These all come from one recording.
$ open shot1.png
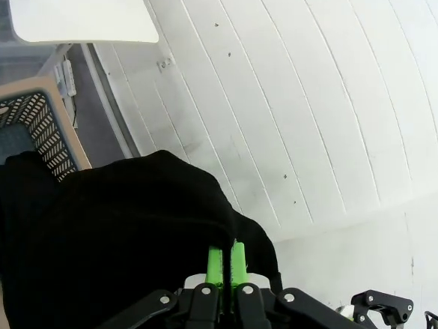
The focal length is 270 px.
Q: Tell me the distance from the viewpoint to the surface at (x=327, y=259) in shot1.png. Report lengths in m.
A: Looks like 1.46 meters.
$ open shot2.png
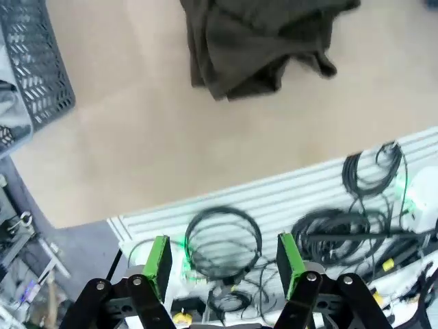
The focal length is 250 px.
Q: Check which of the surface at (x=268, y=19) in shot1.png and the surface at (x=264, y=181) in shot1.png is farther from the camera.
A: The surface at (x=264, y=181) in shot1.png is more distant.
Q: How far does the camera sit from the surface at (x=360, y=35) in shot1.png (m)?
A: Roughly 1.04 meters.
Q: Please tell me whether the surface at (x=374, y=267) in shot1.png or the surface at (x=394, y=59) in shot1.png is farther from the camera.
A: The surface at (x=374, y=267) in shot1.png sits farther back.
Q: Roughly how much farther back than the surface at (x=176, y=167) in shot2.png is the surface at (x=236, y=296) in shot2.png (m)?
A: About 0.35 meters further away.
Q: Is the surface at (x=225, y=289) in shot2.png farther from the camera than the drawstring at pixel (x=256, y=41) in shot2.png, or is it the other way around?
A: The surface at (x=225, y=289) in shot2.png.
